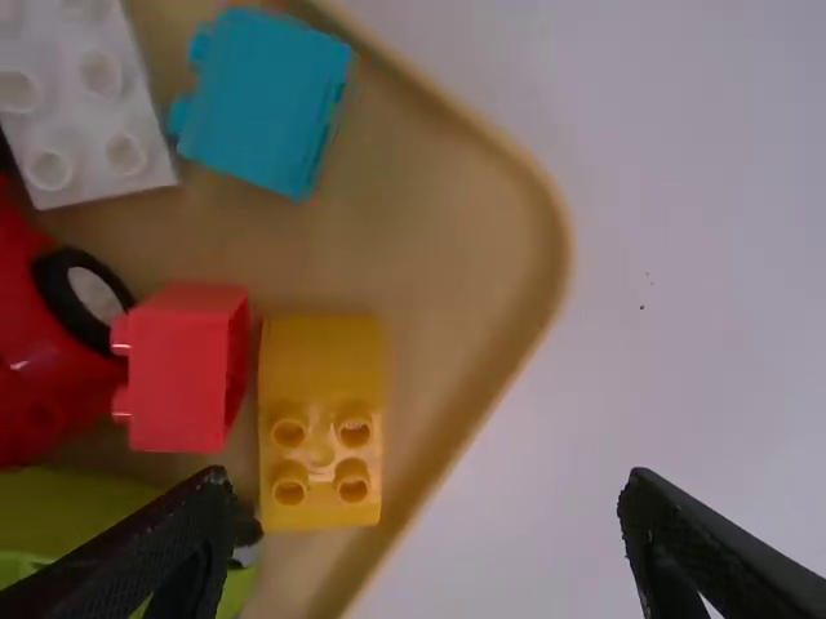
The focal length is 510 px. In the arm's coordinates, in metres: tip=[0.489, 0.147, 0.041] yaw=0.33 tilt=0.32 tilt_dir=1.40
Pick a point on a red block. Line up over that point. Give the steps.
Red block: at (185, 341)
Spot straight below the gripper: (395, 395)
Error right in the image ≈ -0.048 m
Error up in the image ≈ 0.026 m
Image right, in the arm's axes = (cos(yaw), sin(yaw)) = (cos(0.33), sin(0.33)) = (0.946, 0.324)
Image up, in the arm's axes = (-sin(yaw), cos(yaw)) = (-0.324, 0.946)
Move = error right × image right + error up × image up = -0.048 × (0.946, 0.324) + 0.026 × (-0.324, 0.946) = (-0.054, 0.009) m
New position = tip + move = (0.489, 0.147) + (-0.054, 0.009) = (0.435, 0.156) m
Length of the move = √((-0.054)² + 0.009²) = 0.055 m
Lined up before the move (within 0.02 m)? 0.055 ≥ 0.02, so no
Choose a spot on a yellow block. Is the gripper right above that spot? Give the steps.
Yellow block: at (319, 361)
Spot straight below the gripper: (395, 395)
Error right in the image ≈ -0.021 m
Error up in the image ≈ 0.017 m
Image right, in the arm's axes = (cos(yaw), sin(yaw)) = (cos(0.33), sin(0.33)) = (0.946, 0.324)
Image up, in the arm's axes = (-sin(yaw), cos(yaw)) = (-0.324, 0.946)
Move = error right × image right + error up × image up = -0.021 × (0.946, 0.324) + 0.017 × (-0.324, 0.946) = (-0.025, 0.009) m
New position = tip + move = (0.489, 0.147) + (-0.025, 0.009) = (0.464, 0.156) m
Length of the move = √((-0.025)² + 0.009²) = 0.027 m
Lined up (within 0.02 m)? 0.027 ≥ 0.02, so no
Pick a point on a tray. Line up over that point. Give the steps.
Tray: at (434, 231)
Spot straight below the gripper: (395, 395)
Error right in the image ≈ 0.011 m
Error up in the image ≈ 0.049 m
Image right, in the arm's axes = (cos(yaw), sin(yaw)) = (cos(0.33), sin(0.33)) = (0.946, 0.324)
Image up, in the arm's axes = (-sin(yaw), cos(yaw)) = (-0.324, 0.946)
Move = error right × image right + error up × image up = 0.011 × (0.946, 0.324) + 0.049 × (-0.324, 0.946) = (-0.005, 0.050) m
New position = tip + move = (0.489, 0.147) + (-0.005, 0.050) = (0.484, 0.197) m
Length of the move = √((-0.005)² + 0.050²) = 0.050 m
Lined up before the move (within 0.02 m)? 0.050 ≥ 0.02, so no
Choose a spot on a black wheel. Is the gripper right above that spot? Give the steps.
Black wheel: at (84, 295)
Spot straight below the gripper: (395, 395)
Error right in the image ≈ -0.070 m
Error up in the image ≈ 0.036 m
Image right, in the arm's axes = (cos(yaw), sin(yaw)) = (cos(0.33), sin(0.33)) = (0.946, 0.324)
Image up, in the arm's axes = (-sin(yaw), cos(yaw)) = (-0.324, 0.946)
Move = error right × image right + error up × image up = -0.070 × (0.946, 0.324) + 0.036 × (-0.324, 0.946) = (-0.078, 0.011) m
New position = tip + move = (0.489, 0.147) + (-0.078, 0.011) = (0.411, 0.158) m
Length of the move = √((-0.078)² + 0.011²) = 0.079 m
Lined up (within 0.02 m)? 0.079 ≥ 0.02, so no
